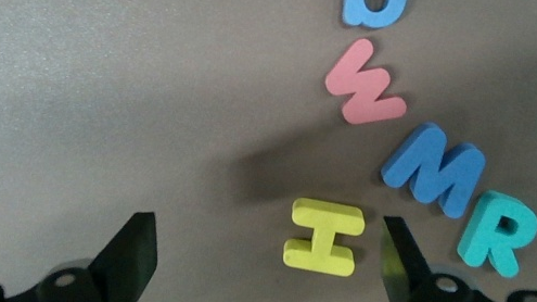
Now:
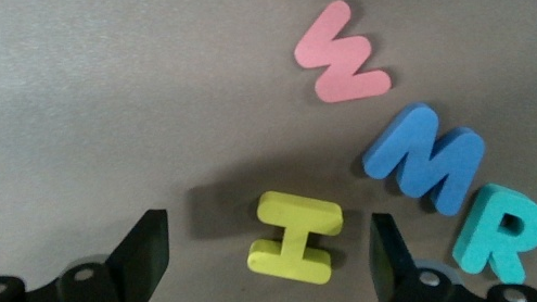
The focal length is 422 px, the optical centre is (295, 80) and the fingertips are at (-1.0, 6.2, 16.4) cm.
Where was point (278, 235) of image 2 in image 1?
[308, 235]
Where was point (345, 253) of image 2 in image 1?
[366, 250]
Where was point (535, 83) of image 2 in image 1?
[528, 106]
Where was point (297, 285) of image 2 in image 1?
[325, 277]
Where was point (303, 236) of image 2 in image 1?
[330, 236]
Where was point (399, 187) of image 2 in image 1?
[412, 194]
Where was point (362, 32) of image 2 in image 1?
[382, 63]
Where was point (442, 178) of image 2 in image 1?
[448, 187]
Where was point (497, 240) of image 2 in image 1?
[495, 238]
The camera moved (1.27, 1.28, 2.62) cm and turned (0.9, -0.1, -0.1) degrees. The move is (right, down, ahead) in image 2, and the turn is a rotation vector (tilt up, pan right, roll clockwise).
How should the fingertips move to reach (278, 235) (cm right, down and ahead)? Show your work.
Match in image 1: (308, 235)
Lens distortion: small
Without the rotation = (308, 235) rotated by (-0.9, 0.1, 0.1) degrees = (309, 243)
Shift in x = 309 − 278 = 31 px
Pixels from centre = 309 − 295 = 14 px
Depth = (focal length × move right − pixels from centre × move ahead) / shift = (422 × 1.27 − 14 × 2.62) / 31 = (535.94 − 36.68) / 31 = 499.26 / 31 = 16.1 cm
Right of the camera = (x − centre x) × depth / focal length = (278 − 295) × 16.1 / 422 = -0.6 cm
Down from the camera = (y − centre y) × depth / focal length = (235 − 80) × 16.1 / 422 = 5.9 cm
Offset = (right, down, depth) − fingertips = (-0.6, 5.9, 16.1) − (-1.0, 6.2, 16.4) = (0.4, -0.3, -0.3) cm
Between the fingers? yes
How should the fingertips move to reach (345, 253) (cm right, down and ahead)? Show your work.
Match in image 1: (366, 250)
Lens distortion: small
Without the rotation = (366, 250) rotated by (-0.9, 0.1, 0.1) degrees = (367, 258)
Shift in x = 367 − 345 = 22 px
Pixels from centre = 367 − 295 = 72 px
Depth = (focal length × move right − pixels from centre × move ahead) / shift = (422 × 1.27 − 72 × 2.62) / 22 = (535.94 − 188.64) / 22 = 347.3 / 22 = 15.8 cm
Right of the camera = (x − centre x) × depth / focal length = (345 − 295) × 15.8 / 422 = 1.9 cm
Down from the camera = (y − centre y) × depth / focal length = (253 − 80) × 15.8 / 422 = 6.5 cm
Offset = (right, down, depth) − fingertips = (1.9, 6.5, 15.8) − (-1.0, 6.2, 16.4) = (2.9, 0.3, -0.6) cm
Between the fingers? maybe
